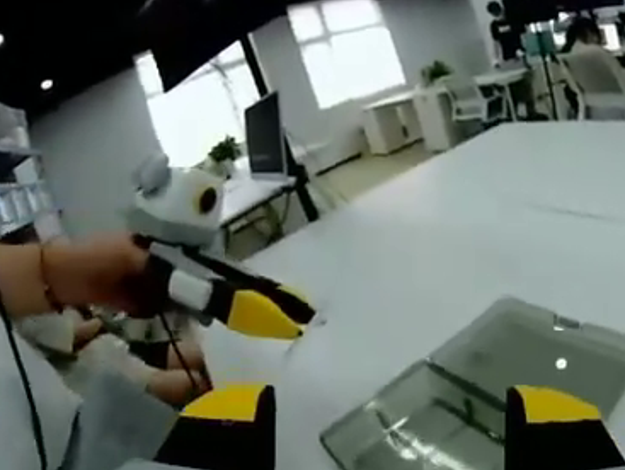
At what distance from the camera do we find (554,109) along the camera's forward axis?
9.772 ft

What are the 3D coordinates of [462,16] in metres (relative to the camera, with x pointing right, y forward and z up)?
(2.563, 5.356, 4.103)

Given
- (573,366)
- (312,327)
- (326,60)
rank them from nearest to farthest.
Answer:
(573,366)
(312,327)
(326,60)

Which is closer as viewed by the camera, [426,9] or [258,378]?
[258,378]

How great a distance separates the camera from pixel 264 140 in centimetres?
105.1

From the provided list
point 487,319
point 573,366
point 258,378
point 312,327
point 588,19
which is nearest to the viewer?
point 573,366

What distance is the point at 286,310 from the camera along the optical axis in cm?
29.6

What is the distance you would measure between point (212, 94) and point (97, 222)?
7.501ft

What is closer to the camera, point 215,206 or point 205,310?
point 205,310

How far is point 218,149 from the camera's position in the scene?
3.337 m

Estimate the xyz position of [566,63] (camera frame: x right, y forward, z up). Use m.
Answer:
(1.401, 1.515, 1.009)

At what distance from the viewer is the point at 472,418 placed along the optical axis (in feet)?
0.839

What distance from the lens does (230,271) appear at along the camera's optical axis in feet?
1.043

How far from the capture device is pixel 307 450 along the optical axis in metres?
0.306

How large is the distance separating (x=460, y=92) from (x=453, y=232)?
3.336 meters

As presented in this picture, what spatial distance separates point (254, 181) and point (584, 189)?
3.100 ft

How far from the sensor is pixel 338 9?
481.9 centimetres

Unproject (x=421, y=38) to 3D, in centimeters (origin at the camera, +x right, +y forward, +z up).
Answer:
(169.2, 523.4, 334.5)

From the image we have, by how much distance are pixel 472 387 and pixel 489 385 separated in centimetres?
2.1

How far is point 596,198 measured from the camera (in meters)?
0.461

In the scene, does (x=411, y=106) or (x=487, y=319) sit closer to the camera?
(x=487, y=319)

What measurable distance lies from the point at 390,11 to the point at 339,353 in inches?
240.54

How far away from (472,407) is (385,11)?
6.169 meters
